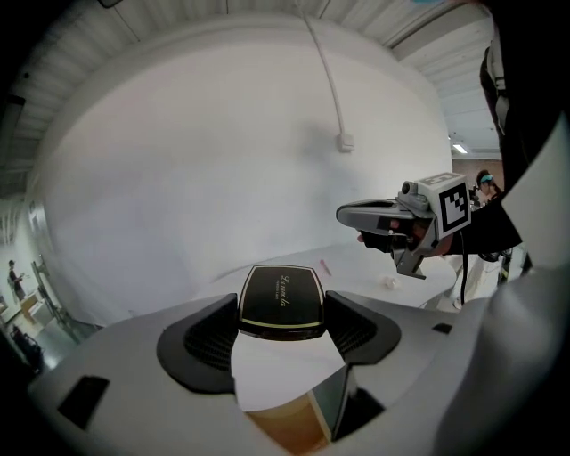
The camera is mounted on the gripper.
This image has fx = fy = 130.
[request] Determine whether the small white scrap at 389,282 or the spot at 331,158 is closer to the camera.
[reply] The small white scrap at 389,282
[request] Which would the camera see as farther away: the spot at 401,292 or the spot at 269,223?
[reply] The spot at 269,223
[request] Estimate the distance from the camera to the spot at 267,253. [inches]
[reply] 27.6in
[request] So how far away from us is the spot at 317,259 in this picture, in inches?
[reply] 26.0in
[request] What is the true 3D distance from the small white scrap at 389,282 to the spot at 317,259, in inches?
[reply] 13.5in
